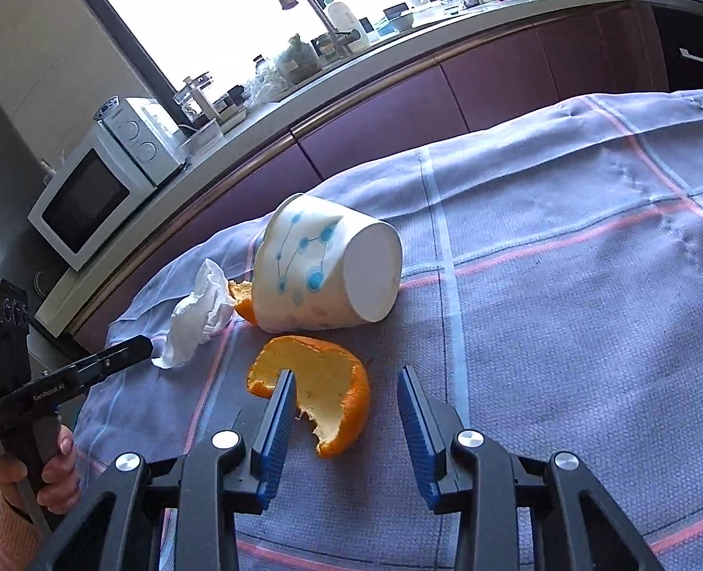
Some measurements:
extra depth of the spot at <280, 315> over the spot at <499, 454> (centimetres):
11
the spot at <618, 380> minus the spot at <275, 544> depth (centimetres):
-2
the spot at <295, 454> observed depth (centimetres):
14
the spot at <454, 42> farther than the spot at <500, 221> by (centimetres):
35
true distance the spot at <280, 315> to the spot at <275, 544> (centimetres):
12
